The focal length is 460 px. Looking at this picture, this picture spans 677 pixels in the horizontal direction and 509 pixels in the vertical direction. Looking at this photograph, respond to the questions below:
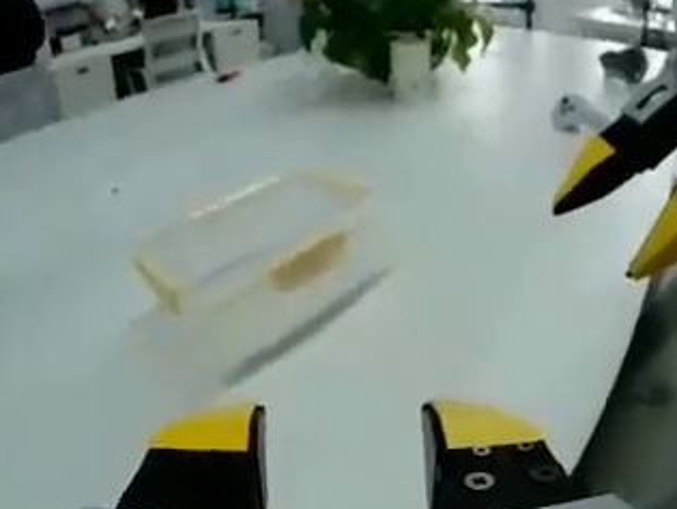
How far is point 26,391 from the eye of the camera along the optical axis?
0.279 meters

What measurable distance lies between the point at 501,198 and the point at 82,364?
0.440m

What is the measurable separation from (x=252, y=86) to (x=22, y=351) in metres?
0.858

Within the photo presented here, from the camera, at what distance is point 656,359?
276 millimetres

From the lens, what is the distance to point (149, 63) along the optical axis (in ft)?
8.790

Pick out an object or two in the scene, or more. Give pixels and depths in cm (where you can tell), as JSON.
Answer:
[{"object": "plant", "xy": [387, 20], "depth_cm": 73.3}, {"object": "clear container", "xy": [252, 252]}]

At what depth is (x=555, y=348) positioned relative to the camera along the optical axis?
0.295 m

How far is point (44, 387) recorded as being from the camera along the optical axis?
284mm

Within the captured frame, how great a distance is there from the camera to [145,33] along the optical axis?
2557 mm

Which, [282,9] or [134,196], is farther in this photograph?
[282,9]

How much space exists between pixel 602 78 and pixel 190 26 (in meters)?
2.731

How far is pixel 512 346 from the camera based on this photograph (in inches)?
11.97

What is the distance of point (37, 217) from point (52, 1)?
495.6 centimetres

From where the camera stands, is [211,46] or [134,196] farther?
[211,46]

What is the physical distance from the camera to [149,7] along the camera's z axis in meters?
3.034

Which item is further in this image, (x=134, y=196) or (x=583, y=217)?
(x=134, y=196)

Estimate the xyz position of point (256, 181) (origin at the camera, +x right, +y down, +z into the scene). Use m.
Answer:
(-0.101, -0.089, 0.555)

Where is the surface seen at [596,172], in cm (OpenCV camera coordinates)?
(14.3, -4.1, 22.1)
